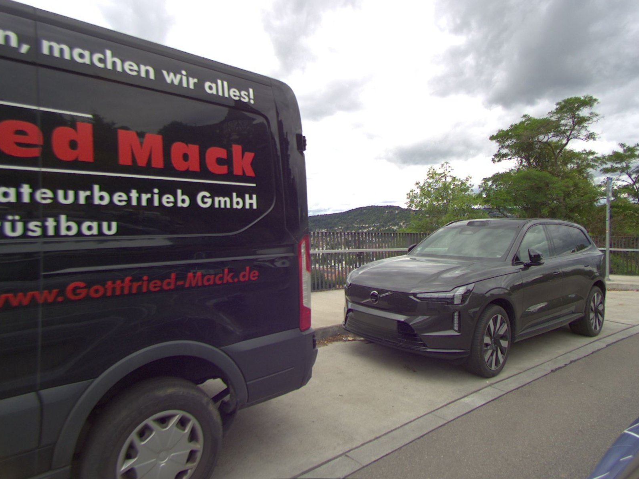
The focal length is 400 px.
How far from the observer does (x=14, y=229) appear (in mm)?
1653

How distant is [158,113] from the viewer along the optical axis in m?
2.00

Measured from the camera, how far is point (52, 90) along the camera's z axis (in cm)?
172

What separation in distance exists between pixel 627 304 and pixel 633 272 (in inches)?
250

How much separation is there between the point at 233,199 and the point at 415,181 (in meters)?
21.5

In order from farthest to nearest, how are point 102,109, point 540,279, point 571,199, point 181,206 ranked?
point 571,199
point 540,279
point 181,206
point 102,109

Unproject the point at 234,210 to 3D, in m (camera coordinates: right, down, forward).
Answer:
(-0.49, -0.16, 2.28)

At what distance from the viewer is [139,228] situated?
1.95 meters

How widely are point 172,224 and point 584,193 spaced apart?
2568 centimetres

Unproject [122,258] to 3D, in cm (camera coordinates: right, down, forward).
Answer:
(-94, 9, 189)

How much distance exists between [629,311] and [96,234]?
31.5 ft

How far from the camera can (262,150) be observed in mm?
2499

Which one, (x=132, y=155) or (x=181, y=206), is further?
(x=181, y=206)

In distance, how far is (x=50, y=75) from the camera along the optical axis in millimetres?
1702

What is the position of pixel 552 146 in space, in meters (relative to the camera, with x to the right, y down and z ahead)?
(12.58, -4.83, 21.38)

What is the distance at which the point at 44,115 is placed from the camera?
5.57 ft

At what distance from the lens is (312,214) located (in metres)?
2.63

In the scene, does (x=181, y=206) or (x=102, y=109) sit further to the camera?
(x=181, y=206)

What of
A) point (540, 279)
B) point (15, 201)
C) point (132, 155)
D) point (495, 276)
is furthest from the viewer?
point (540, 279)

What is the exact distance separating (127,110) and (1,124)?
0.49 meters

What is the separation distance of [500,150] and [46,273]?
2660cm

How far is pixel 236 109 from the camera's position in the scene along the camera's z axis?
227 cm
